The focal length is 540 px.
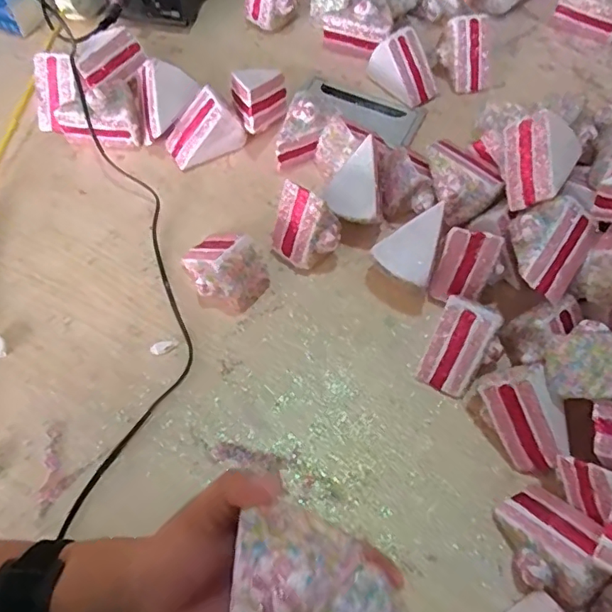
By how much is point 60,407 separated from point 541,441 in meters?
0.434

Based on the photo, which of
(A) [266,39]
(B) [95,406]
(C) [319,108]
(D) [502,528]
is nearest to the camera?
(D) [502,528]

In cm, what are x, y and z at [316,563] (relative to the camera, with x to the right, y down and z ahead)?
(0.5, 12.9, 26.8)

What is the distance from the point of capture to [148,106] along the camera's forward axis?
60.8 cm

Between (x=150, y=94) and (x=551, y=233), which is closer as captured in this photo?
(x=551, y=233)

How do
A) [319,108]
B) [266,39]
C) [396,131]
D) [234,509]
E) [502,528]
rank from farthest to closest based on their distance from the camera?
[266,39] > [396,131] > [319,108] > [502,528] > [234,509]

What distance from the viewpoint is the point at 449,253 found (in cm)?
51.3

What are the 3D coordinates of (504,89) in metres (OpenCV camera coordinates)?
(0.259, -0.282, 0.705)

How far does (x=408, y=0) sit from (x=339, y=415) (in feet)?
1.860

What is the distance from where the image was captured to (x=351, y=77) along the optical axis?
718mm

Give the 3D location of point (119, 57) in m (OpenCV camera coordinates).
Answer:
(-0.219, -0.291, 0.635)

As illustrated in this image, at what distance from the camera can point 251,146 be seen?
65.5 centimetres

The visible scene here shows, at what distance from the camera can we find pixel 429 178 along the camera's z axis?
57.3 centimetres

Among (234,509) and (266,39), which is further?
(266,39)

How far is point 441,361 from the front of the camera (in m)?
0.506

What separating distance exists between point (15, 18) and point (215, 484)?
2.360 ft

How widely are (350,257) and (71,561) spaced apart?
385 millimetres

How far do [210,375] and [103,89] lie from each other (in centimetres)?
36.9

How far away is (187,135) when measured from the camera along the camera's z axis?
623 millimetres

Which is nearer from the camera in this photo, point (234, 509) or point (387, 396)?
point (234, 509)

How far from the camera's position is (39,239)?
0.588 metres

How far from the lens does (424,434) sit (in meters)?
0.499

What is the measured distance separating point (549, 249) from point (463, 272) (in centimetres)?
7.8
